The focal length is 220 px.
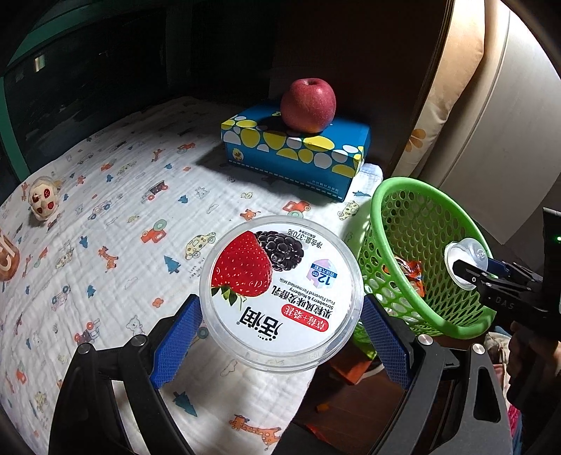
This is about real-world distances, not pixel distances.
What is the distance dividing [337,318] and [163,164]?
410 mm

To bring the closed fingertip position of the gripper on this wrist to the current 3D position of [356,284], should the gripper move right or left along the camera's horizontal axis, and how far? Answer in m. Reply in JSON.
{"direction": "right", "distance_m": 0.042}

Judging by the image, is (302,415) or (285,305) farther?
(302,415)

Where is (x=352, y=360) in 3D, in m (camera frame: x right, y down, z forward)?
(0.169, 0.287, 0.427)

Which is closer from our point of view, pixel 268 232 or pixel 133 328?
pixel 268 232

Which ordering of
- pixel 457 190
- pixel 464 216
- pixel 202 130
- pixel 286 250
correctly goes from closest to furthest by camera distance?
pixel 286 250 → pixel 464 216 → pixel 202 130 → pixel 457 190

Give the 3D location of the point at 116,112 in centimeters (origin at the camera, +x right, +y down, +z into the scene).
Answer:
(-52.0, -39.9, 44.9)

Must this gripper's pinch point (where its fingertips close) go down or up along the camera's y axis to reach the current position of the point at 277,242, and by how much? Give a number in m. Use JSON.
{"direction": "up", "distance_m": 0.032}

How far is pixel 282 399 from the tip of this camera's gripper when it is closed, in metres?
0.119

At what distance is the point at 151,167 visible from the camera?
354 mm

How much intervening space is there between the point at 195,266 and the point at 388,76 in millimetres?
429

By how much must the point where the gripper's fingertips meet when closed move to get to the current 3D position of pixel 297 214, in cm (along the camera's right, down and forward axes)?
(2.5, -6.9, 17.0)

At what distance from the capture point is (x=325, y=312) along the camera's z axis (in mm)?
100

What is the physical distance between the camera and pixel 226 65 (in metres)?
0.505

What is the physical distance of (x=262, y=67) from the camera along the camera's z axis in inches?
18.39

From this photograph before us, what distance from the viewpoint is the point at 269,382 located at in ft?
0.562

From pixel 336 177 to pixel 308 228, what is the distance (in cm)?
19.9

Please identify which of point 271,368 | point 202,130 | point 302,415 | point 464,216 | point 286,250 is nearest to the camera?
point 271,368

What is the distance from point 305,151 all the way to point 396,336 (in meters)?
0.263

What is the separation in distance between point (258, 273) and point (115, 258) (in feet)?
0.818

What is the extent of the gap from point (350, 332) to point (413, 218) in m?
0.350

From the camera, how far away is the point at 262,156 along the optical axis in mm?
327

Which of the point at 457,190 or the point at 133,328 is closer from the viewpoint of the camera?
the point at 133,328

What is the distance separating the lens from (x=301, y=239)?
0.405 feet

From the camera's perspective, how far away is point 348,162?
26.5 centimetres

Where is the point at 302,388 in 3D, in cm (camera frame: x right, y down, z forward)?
(2.1, 14.1, 16.6)

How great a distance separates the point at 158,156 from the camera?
379 mm
